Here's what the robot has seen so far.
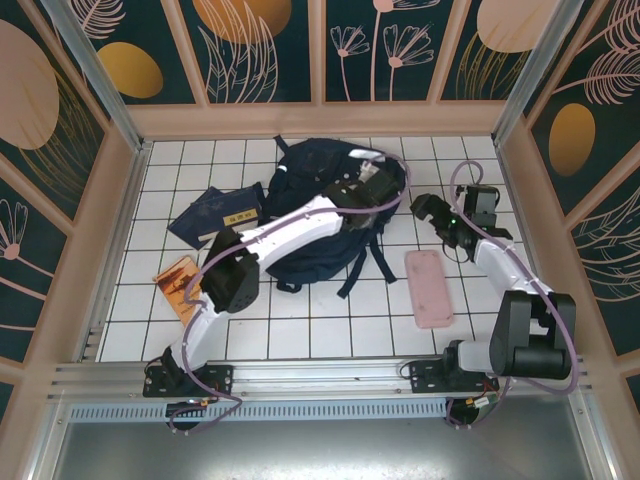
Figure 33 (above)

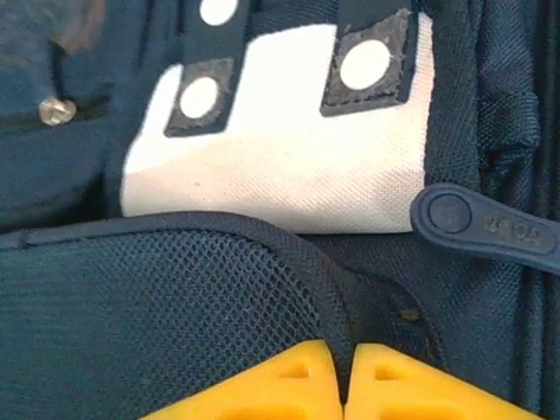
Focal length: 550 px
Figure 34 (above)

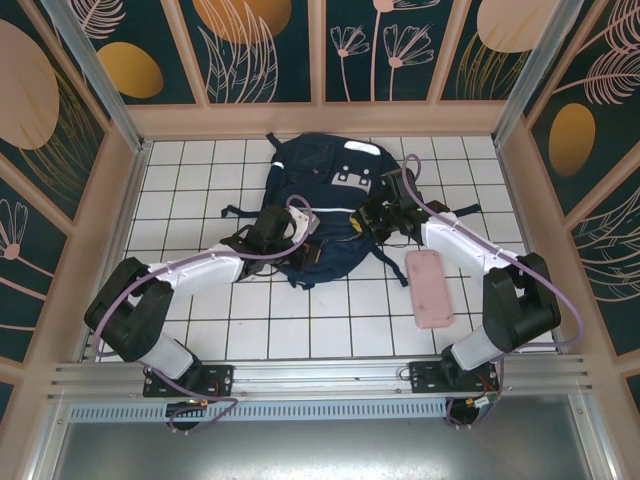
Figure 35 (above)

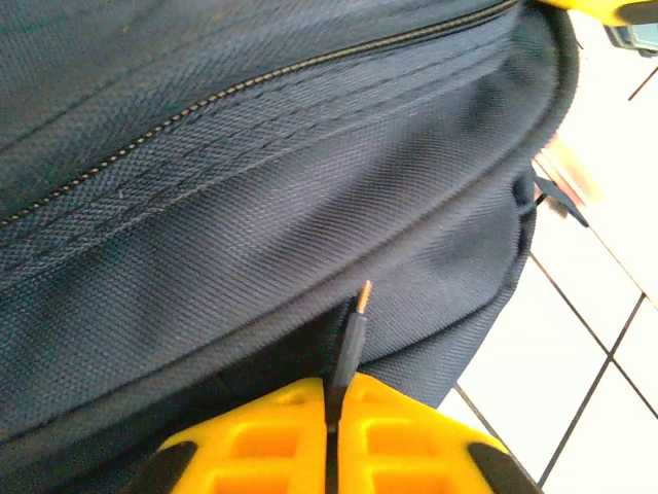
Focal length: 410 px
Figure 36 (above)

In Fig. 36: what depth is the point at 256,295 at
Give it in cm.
~7.4 centimeters
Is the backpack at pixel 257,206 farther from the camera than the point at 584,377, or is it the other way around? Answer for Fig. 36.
the point at 584,377
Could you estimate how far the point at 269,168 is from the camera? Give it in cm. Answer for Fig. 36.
~7.6 centimeters
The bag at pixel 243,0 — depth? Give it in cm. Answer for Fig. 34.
~17.3 centimeters
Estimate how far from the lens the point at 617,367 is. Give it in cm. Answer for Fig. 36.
~24.9 centimeters
